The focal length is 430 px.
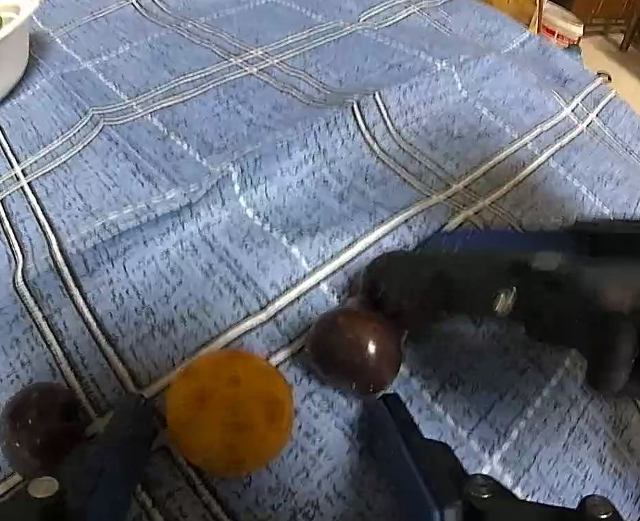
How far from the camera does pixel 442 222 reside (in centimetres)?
17.1

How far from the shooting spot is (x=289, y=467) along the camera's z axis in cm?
11.1

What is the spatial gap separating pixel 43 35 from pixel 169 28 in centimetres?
10.9

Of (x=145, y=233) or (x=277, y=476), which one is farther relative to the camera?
(x=145, y=233)

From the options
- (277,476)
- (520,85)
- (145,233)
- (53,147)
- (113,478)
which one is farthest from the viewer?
(520,85)

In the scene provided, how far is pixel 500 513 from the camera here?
0.065 meters

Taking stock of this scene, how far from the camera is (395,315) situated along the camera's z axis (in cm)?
12.3

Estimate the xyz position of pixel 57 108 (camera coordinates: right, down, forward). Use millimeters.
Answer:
(-143, -89, 195)

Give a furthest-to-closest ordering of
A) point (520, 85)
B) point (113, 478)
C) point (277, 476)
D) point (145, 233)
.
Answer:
point (520, 85)
point (145, 233)
point (277, 476)
point (113, 478)

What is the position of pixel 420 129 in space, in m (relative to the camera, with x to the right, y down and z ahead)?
(0.052, -0.066, 0.207)

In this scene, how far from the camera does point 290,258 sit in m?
0.152

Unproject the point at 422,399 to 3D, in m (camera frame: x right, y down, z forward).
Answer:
(0.033, 0.043, 0.127)

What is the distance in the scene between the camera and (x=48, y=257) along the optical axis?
0.446 feet

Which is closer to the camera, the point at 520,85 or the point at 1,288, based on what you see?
the point at 1,288

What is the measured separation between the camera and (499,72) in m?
0.254

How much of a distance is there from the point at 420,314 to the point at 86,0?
1.217ft

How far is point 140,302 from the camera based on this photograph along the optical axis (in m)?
0.135

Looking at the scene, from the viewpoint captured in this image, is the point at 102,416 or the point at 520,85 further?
the point at 520,85

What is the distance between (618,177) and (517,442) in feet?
0.613

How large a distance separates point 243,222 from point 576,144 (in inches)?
8.20

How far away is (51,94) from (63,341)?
0.167 meters

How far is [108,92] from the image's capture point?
0.673 feet

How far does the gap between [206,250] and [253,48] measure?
160 millimetres
